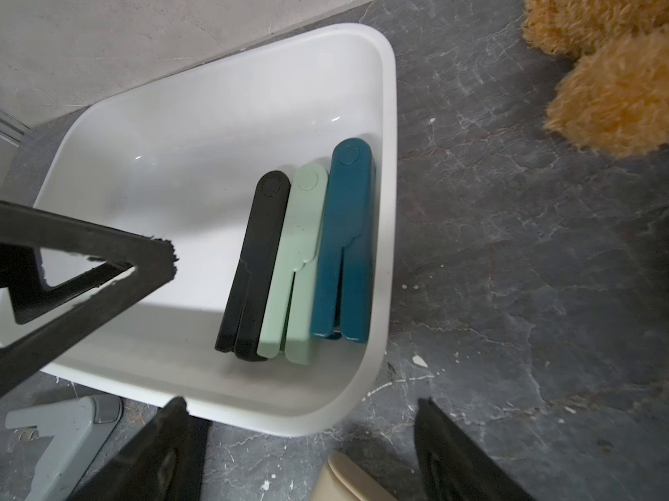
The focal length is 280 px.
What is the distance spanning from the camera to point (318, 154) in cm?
25.6

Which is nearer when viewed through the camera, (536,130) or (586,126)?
(586,126)

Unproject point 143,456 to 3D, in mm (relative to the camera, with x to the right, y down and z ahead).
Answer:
(-47, 47, 64)

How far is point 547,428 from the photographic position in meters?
0.165

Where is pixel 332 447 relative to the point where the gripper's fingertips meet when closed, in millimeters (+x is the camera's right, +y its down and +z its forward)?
(8, 71, 92)

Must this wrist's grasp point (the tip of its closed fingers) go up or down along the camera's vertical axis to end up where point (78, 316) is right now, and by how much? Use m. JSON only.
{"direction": "up", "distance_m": 0.030}

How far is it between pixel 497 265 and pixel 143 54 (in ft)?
1.706

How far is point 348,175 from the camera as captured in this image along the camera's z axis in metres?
0.212

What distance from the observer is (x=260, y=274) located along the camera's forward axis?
206mm

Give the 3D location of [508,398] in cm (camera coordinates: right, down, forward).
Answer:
(9.8, 7.9, 17.3)

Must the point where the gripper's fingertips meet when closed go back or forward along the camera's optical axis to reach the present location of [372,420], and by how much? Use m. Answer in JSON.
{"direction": "forward", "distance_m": 0.092}

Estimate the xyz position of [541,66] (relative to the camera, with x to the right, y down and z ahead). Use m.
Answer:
(0.155, -0.130, 0.231)

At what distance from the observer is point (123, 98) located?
256 mm

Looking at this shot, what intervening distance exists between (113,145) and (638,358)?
45.3cm

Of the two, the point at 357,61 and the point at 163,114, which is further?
the point at 163,114

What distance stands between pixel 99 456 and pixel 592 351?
1.234 ft

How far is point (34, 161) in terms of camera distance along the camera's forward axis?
0.425m

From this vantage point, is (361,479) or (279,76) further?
(279,76)

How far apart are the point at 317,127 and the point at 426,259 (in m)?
0.149

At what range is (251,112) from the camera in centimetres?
25.8

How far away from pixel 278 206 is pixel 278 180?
0.022 metres

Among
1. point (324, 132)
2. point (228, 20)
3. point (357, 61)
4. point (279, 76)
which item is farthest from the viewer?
point (228, 20)

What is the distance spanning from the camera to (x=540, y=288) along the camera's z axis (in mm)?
186

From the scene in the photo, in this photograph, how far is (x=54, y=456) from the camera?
211mm

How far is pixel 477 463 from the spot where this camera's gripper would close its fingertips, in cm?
5.0

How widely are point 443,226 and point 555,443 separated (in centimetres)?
12.9

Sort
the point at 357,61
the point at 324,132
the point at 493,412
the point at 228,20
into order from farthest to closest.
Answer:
1. the point at 228,20
2. the point at 324,132
3. the point at 357,61
4. the point at 493,412
